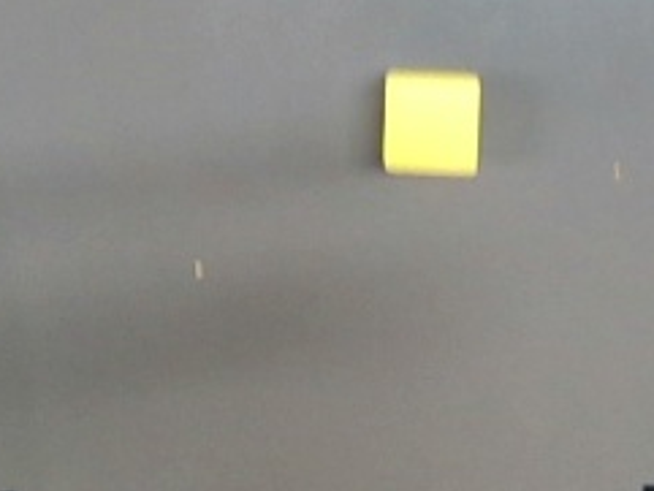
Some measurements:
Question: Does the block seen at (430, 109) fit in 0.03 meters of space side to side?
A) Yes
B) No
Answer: B) No

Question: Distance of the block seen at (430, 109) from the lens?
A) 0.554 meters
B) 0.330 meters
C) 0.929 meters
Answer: A) 0.554 meters

